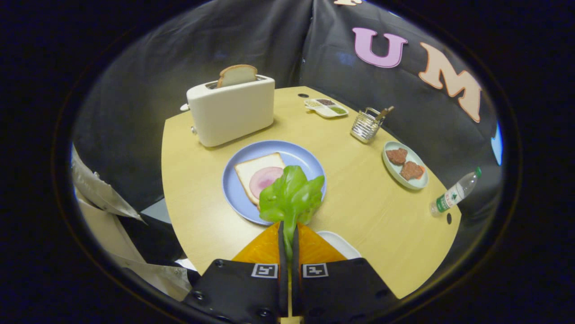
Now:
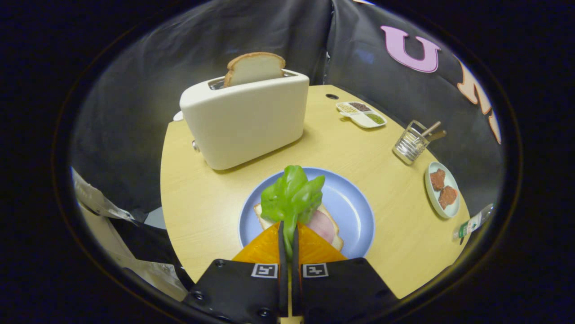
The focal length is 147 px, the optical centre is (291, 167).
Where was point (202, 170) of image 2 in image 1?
[196, 149]
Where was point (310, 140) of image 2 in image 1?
[280, 126]
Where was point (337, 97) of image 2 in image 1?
[307, 95]
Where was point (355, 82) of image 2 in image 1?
[325, 82]
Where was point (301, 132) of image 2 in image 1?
[271, 120]
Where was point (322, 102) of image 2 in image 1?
[293, 100]
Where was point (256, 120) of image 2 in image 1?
[238, 110]
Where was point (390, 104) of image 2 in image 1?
[356, 98]
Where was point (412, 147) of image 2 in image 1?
[367, 129]
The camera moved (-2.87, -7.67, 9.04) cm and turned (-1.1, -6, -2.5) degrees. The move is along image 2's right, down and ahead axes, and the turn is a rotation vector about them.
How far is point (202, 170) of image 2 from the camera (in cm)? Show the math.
Match in image 1: (196, 149)
Lens distortion: too large to triangulate
Depth by eye ≈ 26.1 cm
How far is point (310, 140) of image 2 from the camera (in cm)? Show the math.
Match in image 1: (280, 126)
Lens distortion: too large to triangulate
Depth by eye ≈ 33.8 cm
